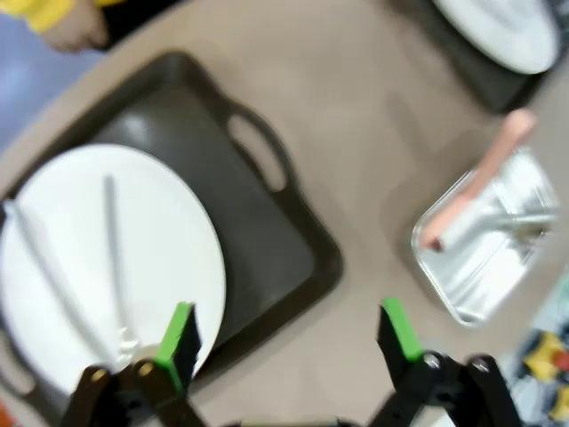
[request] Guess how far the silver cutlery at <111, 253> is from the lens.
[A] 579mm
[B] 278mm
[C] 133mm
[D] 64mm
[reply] [B] 278mm
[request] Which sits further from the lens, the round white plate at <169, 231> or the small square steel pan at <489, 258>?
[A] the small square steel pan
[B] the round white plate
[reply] [A] the small square steel pan
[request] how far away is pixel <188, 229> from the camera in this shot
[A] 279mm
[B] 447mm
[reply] [A] 279mm
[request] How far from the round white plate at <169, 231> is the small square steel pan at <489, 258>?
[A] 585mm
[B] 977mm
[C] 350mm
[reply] [C] 350mm
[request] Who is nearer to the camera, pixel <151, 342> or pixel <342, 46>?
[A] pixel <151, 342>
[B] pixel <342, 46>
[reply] [A] pixel <151, 342>
